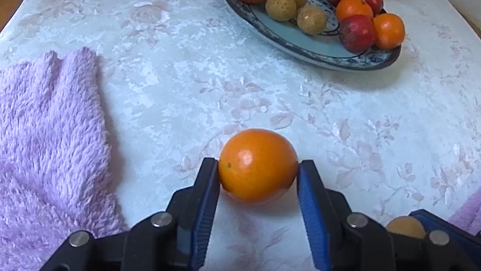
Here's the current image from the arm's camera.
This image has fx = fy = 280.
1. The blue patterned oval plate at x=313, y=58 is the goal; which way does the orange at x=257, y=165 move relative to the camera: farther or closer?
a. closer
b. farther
b
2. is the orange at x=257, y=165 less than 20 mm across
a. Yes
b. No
b
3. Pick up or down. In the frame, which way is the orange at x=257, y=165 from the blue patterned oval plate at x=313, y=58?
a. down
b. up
a
